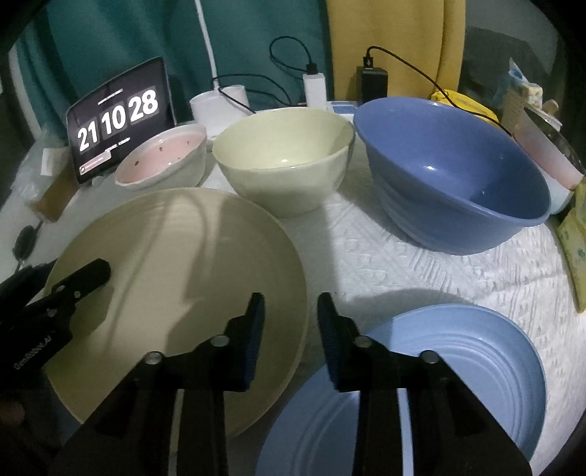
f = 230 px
Q1. Tell me the distance between the camera and the point at (166, 92). Give it in millimeters.
A1. 275

Q2. Report the depth value at the point at (320, 245). Give it in millimeters.
A2. 174

Q3. The point at (382, 404) — depth? Give it in millimeters.
A3. 45

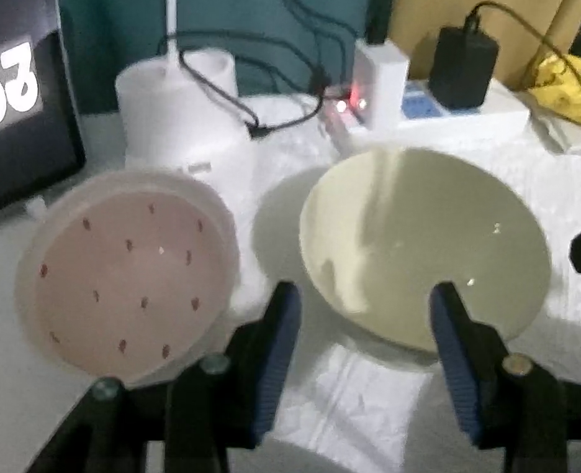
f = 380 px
Q4. Tell me the distance between the camera and the point at (329, 381). Give it in millimeters.
A4. 183

Q5. Report the depth value at the point at (86, 314). Give it in millimeters.
A5. 191

Q6. The point at (190, 67) — depth? Give it in millimeters.
A6. 234

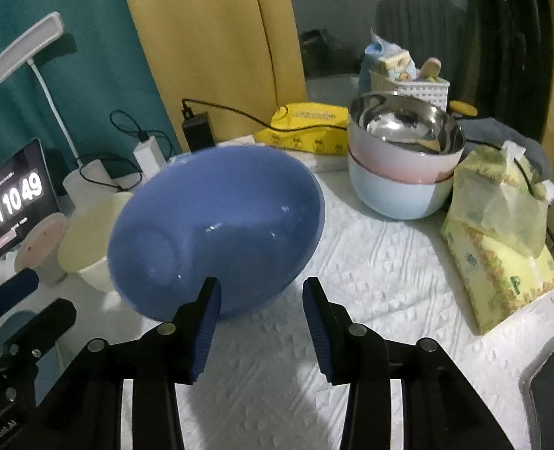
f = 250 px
Q7. Tell me the distance between the camera and the point at (291, 197). Give it in millimeters.
A7. 206

Q8. Report the depth value at the point at (315, 192). Give it in millimeters.
A8. 167

Q9. The point at (180, 70) — depth? Give it in millimeters.
A9. 271

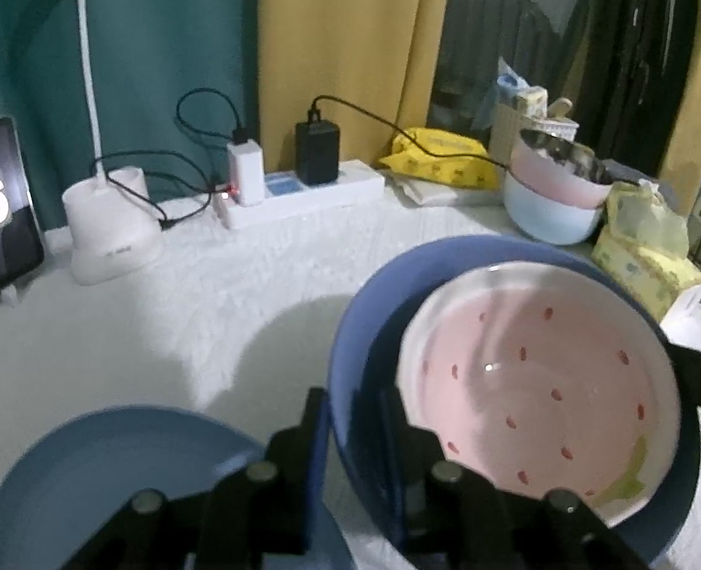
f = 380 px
Q10. Tell me the distance between the camera and the point at (467, 260). Give it in millimeters.
A10. 177

Q11. Report the depth value at the point at (232, 147). Give it in millimeters.
A11. 344

Q12. The point at (242, 2) — depth? Give it in millimeters.
A12. 312

